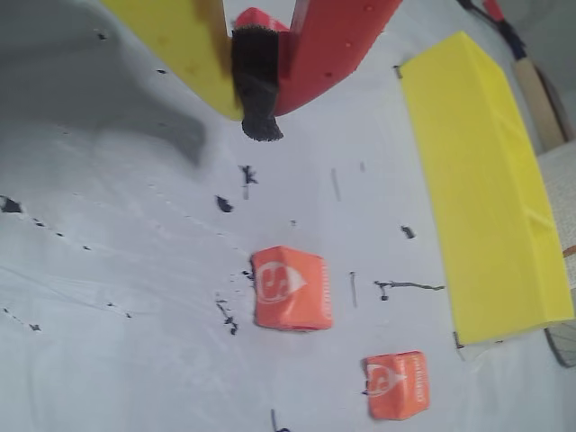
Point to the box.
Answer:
(477, 189)

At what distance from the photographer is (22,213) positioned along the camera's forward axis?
8.4 cm
